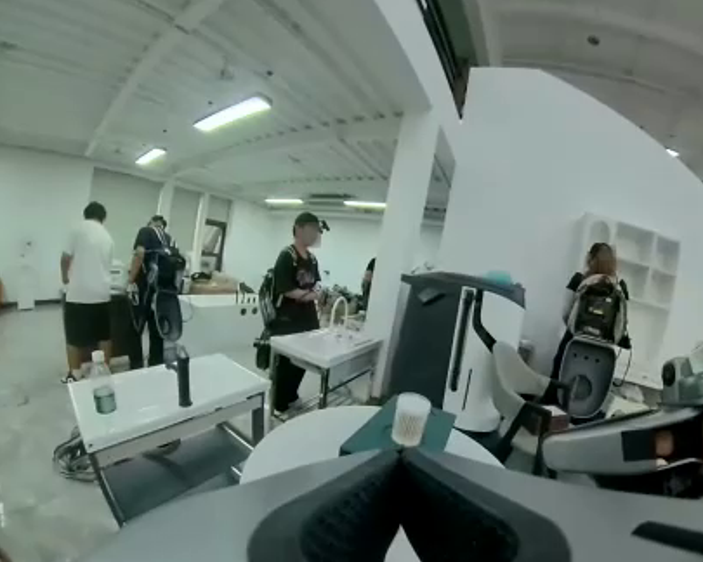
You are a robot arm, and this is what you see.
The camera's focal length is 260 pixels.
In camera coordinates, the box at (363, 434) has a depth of 418 millimetres.
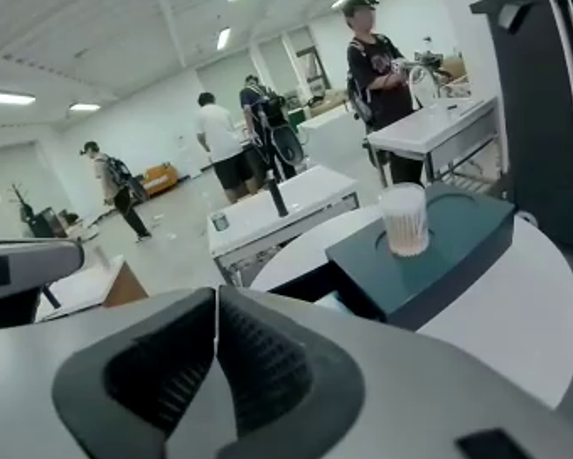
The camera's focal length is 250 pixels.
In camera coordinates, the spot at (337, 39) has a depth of 5005 millimetres.
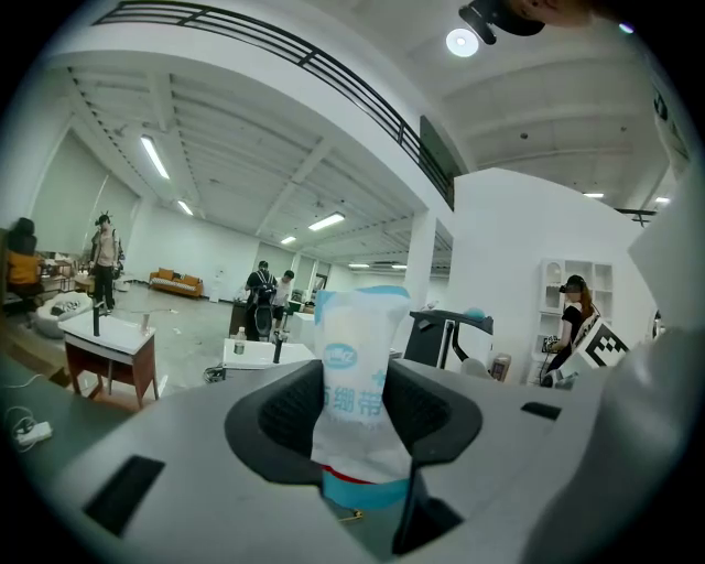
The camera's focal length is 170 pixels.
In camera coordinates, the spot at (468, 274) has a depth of 2525 millimetres.
